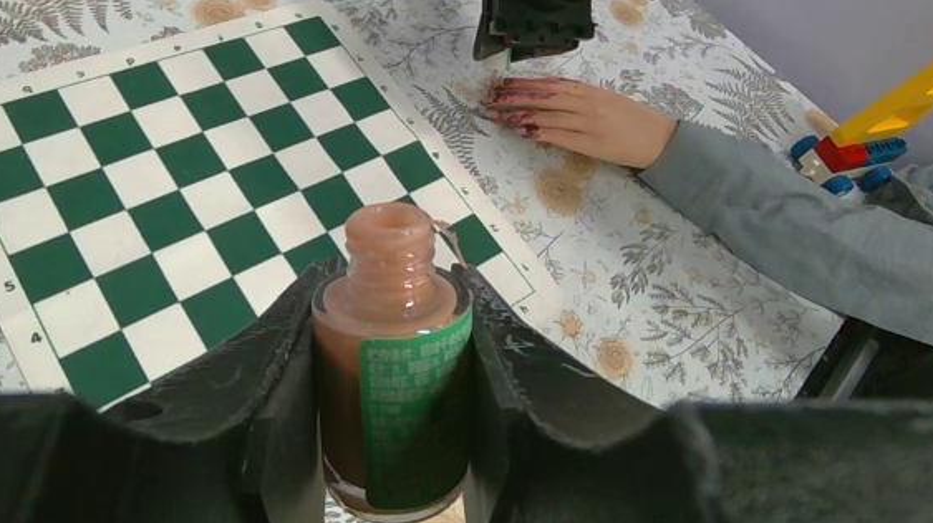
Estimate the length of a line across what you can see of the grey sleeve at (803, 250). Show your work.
True size ≈ 8.6 cm
Endpoints: (787, 289), (828, 193)
Size in pixels = sqrt((828 - 787)^2 + (289 - 193)^2) = 104 px
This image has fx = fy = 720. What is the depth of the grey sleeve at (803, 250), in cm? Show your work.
Distance = focal length * true size / size in pixels = 720 * 8.6 / 104 = 59.5 cm
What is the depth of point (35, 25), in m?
0.522
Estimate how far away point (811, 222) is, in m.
0.574
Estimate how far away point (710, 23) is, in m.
0.794
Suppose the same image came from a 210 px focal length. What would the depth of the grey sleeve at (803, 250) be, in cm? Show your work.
Distance = focal length * true size / size in pixels = 210 * 8.6 / 104 = 17.4 cm
